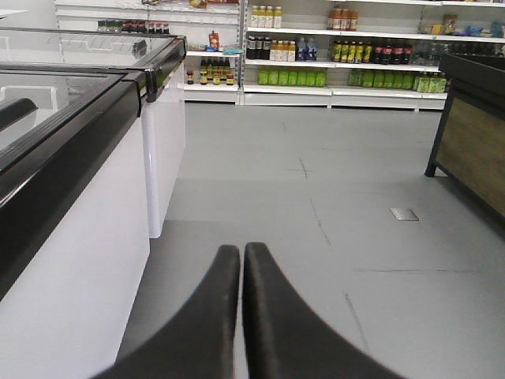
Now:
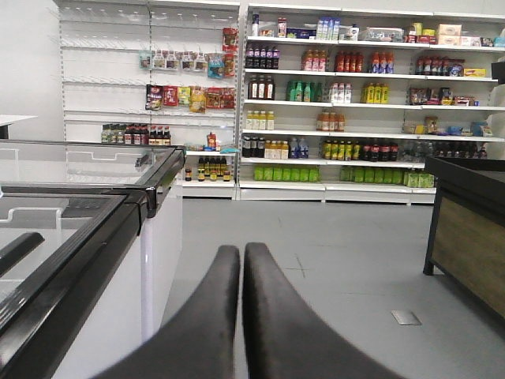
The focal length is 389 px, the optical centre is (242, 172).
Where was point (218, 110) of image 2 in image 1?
[221, 6]
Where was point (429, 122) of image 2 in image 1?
[448, 21]
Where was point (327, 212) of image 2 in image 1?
[332, 117]
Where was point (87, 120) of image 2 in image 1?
[80, 16]
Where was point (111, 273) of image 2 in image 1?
[112, 146]
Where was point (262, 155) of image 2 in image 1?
[267, 57]
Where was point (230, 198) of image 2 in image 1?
[234, 103]
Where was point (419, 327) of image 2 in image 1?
[416, 222]
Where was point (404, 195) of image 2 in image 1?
[413, 100]
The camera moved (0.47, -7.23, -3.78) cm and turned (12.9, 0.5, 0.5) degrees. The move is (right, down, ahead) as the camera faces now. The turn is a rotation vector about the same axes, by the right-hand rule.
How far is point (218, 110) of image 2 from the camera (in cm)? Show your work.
Same point in image 1: (221, 6)
Lens distortion: small
Without the rotation = (221, 6) rotated by (-12.9, -0.5, -0.5) degrees = (218, 102)
Shift in y = 102 - 110 = -8 px, too small to triangulate
Depth by eye: about 421.4 cm
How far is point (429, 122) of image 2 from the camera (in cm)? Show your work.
Same point in image 1: (448, 21)
Lens distortion: small
Without the rotation = (448, 21) rotated by (-12.9, -0.5, -0.5) degrees = (431, 114)
Shift in y = 114 - 122 = -8 px, too small to triangulate
Depth by eye: about 425.0 cm
